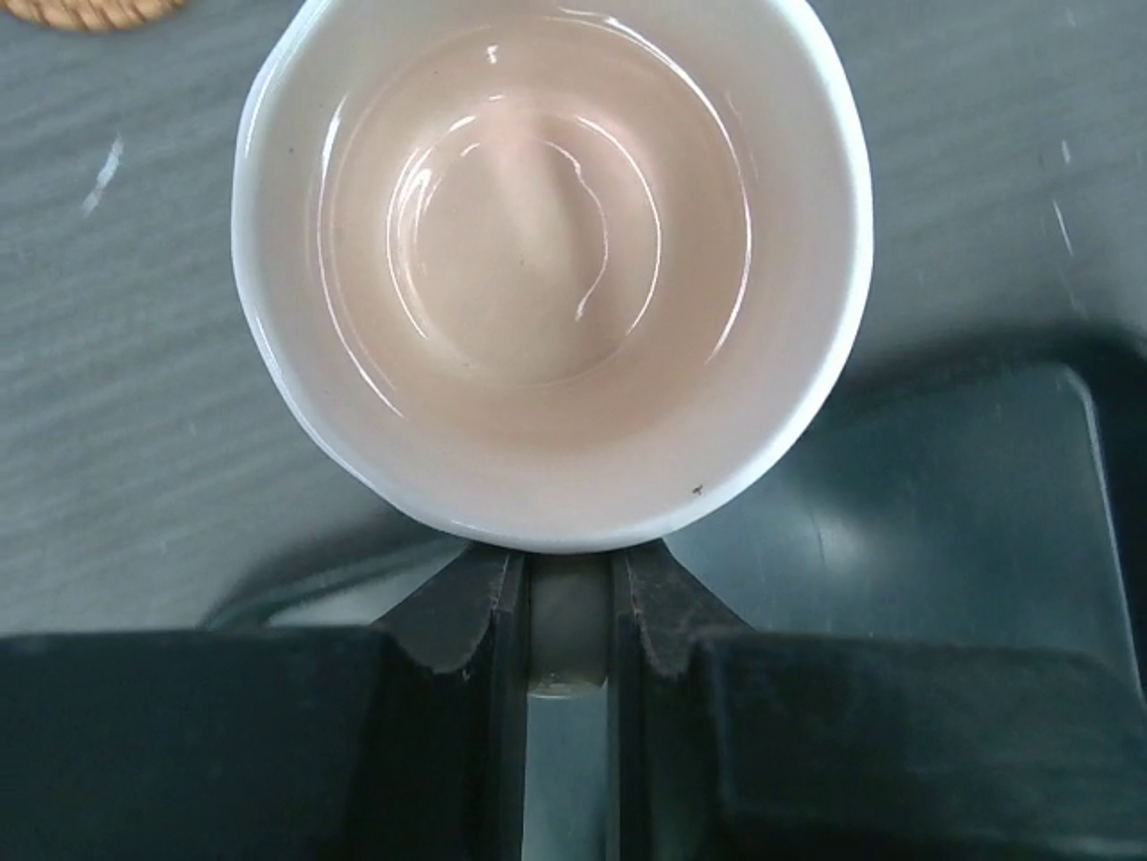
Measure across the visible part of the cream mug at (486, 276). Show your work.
Actual size ≈ 8.6 cm
Endpoints: (235, 276), (868, 276)
Size in pixels = 868 - 235 = 633 px
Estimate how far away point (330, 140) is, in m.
0.099
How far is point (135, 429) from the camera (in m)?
0.225
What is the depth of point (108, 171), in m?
0.211
